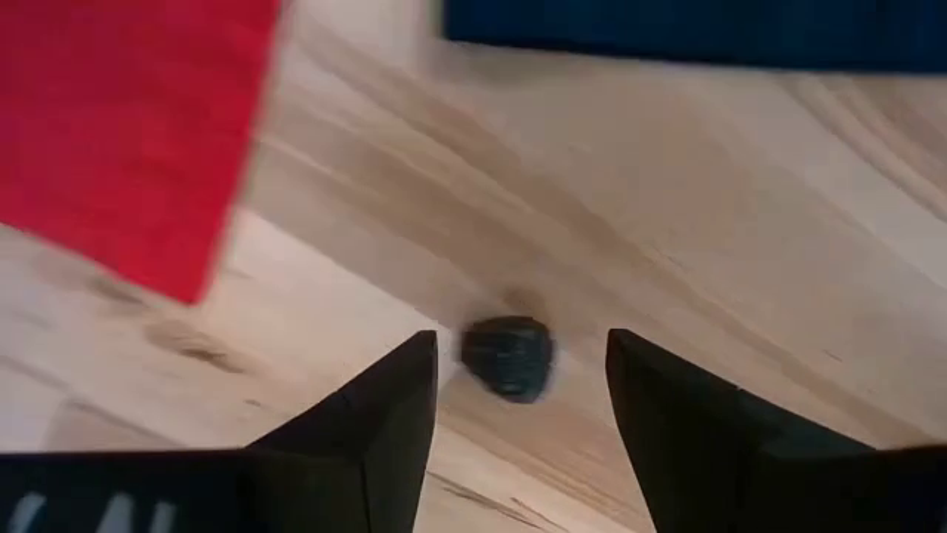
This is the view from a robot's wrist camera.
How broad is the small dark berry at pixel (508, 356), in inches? 1.0 inches
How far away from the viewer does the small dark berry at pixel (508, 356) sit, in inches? 5.1 inches
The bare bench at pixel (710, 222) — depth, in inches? 4.9 inches
